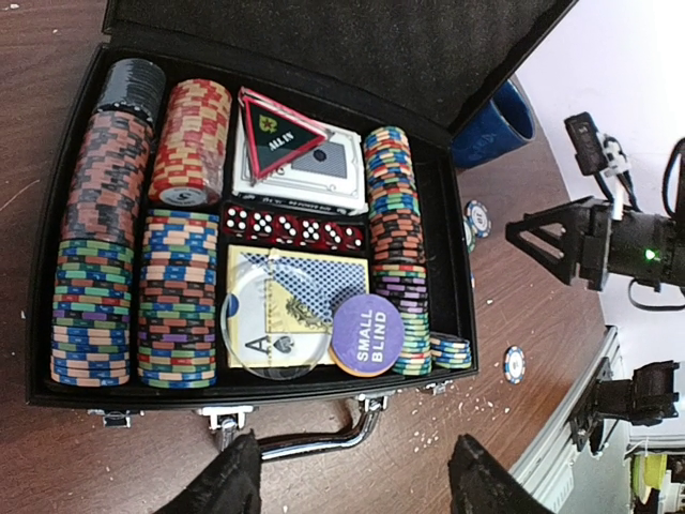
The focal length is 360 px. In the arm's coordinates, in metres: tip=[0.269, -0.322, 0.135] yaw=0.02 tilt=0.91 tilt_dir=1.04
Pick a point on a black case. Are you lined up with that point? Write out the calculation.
Black case: pixel (412, 64)
Where the gripper would land, going straight down: (250, 417)
Error right in the picture ≈ 0.082 m
Error up in the picture ≈ 0.248 m
Picture right, in the arm's axes = (cos(yaw), sin(yaw)) = (cos(0.02), sin(0.02)) = (1.000, 0.020)
Picture up, in the arm's axes = (-sin(yaw), cos(yaw)) = (-0.020, 1.000)
Move = error right * picture right + error up * picture up = 0.082 * (1.000, 0.020) + 0.248 * (-0.020, 1.000) = (0.077, 0.250) m
New position = tip + move = (0.269, -0.322) + (0.077, 0.250) = (0.346, -0.072) m
Length of the move = sqrt(0.077^2 + 0.250^2) = 0.262 m
Lined up (within 0.02 m)? 0.262 >= 0.02, so no
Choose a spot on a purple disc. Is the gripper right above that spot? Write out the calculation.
Purple disc: pixel (367, 343)
Where the gripper would land, going straight down: (250, 417)
Error right in the picture ≈ 0.064 m
Error up in the picture ≈ 0.044 m
Picture right, in the arm's axes = (cos(yaw), sin(yaw)) = (cos(0.02), sin(0.02)) = (1.000, 0.020)
Picture up, in the arm's axes = (-sin(yaw), cos(yaw)) = (-0.020, 1.000)
Move = error right * picture right + error up * picture up = 0.064 * (1.000, 0.020) + 0.044 * (-0.020, 1.000) = (0.063, 0.045) m
New position = tip + move = (0.269, -0.322) + (0.063, 0.045) = (0.332, -0.277) m
Length of the move = sqrt(0.063^2 + 0.045^2) = 0.077 m
Lined up (within 0.02 m)? 0.077 >= 0.02, so no
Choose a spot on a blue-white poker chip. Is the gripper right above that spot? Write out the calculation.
Blue-white poker chip: pixel (515, 359)
Where the gripper would land, going straight down: (250, 417)
Error right in the picture ≈ 0.293 m
Error up in the picture ≈ 0.038 m
Picture right, in the arm's axes = (cos(yaw), sin(yaw)) = (cos(0.02), sin(0.02)) = (1.000, 0.020)
Picture up, in the arm's axes = (-sin(yaw), cos(yaw)) = (-0.020, 1.000)
Move = error right * picture right + error up * picture up = 0.293 * (1.000, 0.020) + 0.038 * (-0.020, 1.000) = (0.292, 0.044) m
New position = tip + move = (0.269, -0.322) + (0.292, 0.044) = (0.561, -0.278) m
Length of the move = sqrt(0.292^2 + 0.044^2) = 0.295 m
Lined up (within 0.02 m)? 0.295 >= 0.02, so no
